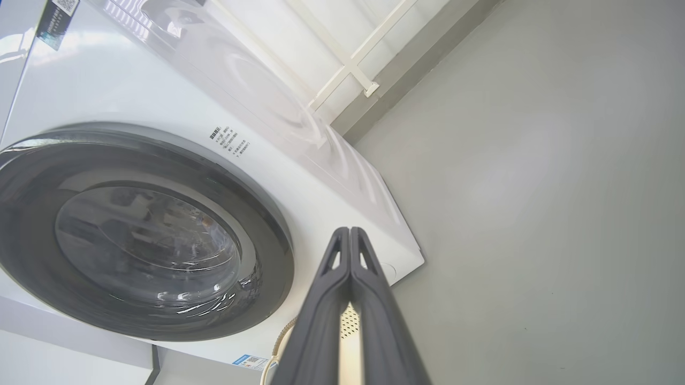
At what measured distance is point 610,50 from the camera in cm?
54.1

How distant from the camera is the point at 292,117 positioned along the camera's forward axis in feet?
1.807

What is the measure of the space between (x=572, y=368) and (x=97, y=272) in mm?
803

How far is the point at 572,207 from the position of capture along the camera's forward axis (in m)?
0.449

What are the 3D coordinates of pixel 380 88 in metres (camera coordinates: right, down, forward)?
(0.182, -0.568, 1.180)

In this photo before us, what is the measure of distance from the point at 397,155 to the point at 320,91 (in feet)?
1.826

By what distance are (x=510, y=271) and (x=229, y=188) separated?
0.493 meters

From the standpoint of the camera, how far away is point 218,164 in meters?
0.357

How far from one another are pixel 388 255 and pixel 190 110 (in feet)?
1.399

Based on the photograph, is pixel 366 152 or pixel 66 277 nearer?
pixel 66 277

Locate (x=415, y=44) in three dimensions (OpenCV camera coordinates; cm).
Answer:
(33.7, -75.8, 115.2)

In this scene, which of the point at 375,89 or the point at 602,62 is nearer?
the point at 602,62

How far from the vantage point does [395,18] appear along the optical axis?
108.4cm

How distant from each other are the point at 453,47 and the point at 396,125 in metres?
0.393

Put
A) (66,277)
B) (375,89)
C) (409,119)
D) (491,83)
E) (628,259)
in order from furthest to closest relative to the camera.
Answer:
(375,89)
(409,119)
(491,83)
(66,277)
(628,259)

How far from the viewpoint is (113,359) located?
5.016 feet

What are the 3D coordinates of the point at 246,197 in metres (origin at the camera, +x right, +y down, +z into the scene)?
(-0.132, -0.023, 0.371)

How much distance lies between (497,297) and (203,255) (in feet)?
1.916

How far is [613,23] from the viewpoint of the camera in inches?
22.30

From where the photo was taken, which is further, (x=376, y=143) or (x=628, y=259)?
(x=376, y=143)

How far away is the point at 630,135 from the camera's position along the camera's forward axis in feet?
1.427

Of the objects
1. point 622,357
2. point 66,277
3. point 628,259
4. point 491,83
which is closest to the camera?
point 622,357

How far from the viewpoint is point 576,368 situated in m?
0.338
